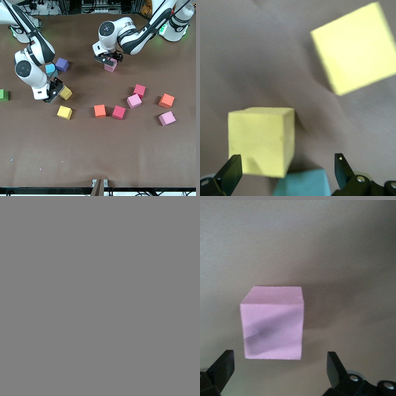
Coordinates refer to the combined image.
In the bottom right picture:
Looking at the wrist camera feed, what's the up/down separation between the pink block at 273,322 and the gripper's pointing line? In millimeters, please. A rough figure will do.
42 up
